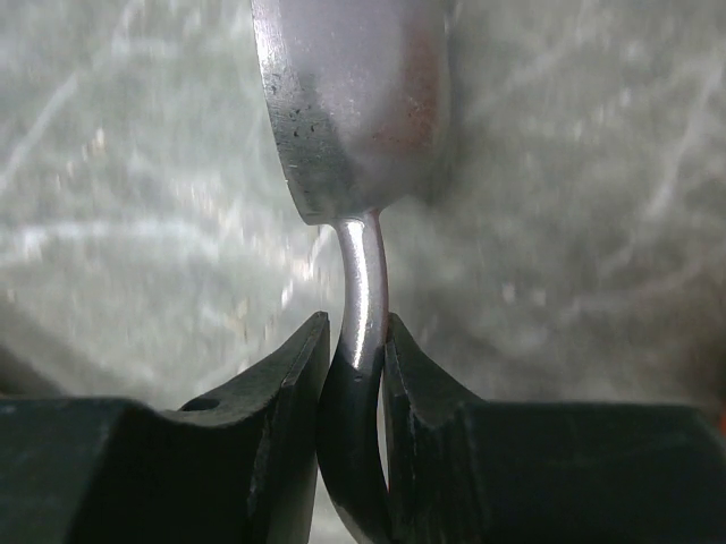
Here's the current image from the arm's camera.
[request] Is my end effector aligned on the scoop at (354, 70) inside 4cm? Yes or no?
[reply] No.
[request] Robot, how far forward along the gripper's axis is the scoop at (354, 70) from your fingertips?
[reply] Roughly 0.8cm.
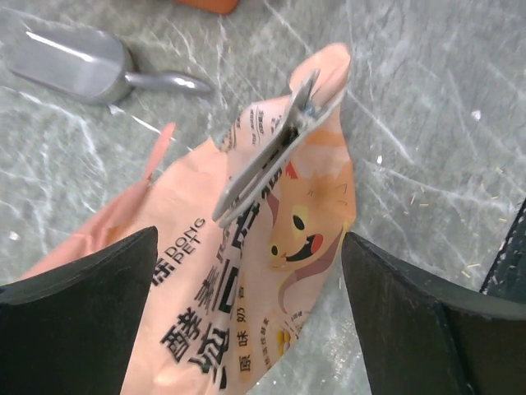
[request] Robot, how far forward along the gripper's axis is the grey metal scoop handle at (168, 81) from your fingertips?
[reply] Roughly 20.5cm.
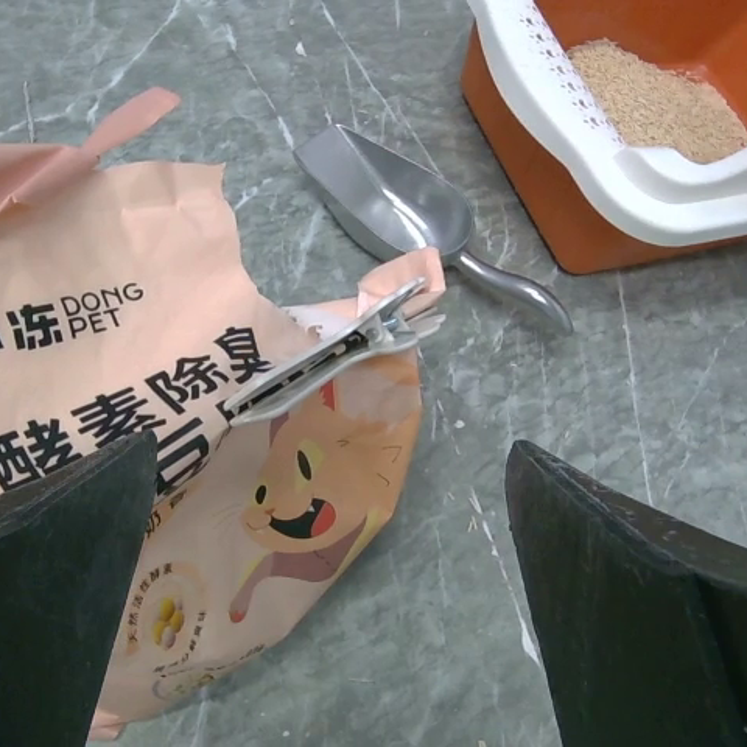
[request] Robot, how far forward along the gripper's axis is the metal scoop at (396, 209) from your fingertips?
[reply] Roughly 30.5cm.
